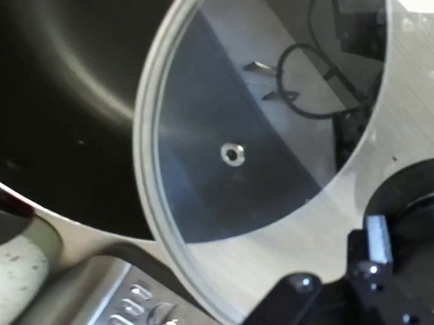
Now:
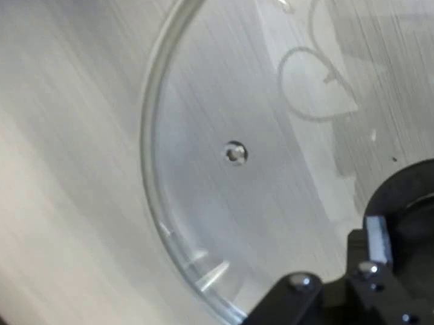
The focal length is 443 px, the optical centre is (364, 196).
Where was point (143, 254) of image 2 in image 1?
hidden
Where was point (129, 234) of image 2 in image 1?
hidden
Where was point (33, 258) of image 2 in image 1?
hidden
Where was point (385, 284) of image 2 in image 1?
on the gripper
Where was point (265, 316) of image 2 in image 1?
on the gripper
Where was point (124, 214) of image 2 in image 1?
hidden
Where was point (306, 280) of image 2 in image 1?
on the gripper
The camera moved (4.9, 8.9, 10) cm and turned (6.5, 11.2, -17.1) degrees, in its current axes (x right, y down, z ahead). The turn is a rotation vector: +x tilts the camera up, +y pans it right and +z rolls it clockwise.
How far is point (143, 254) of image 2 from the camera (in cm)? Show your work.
Match in image 1: hidden, so can't triangulate
Depth by eye ≈ 31.1 cm
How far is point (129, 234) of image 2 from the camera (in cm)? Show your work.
Match in image 1: hidden, so can't triangulate
Depth by eye ≈ 30.4 cm
